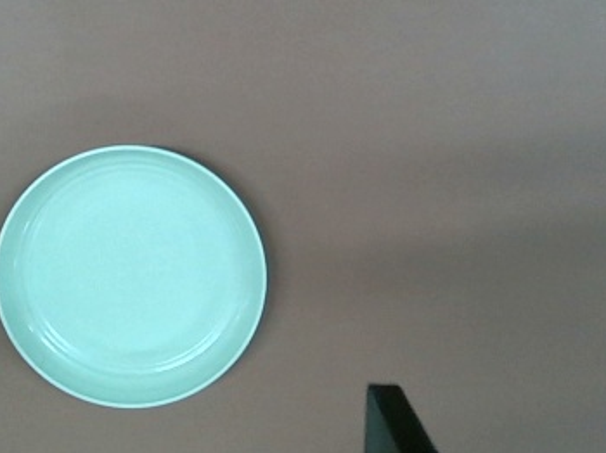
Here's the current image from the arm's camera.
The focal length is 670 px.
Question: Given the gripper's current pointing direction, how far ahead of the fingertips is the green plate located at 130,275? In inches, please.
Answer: 13

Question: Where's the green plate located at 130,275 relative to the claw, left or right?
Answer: left

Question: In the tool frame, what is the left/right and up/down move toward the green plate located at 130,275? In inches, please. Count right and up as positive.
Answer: (-2, -3)

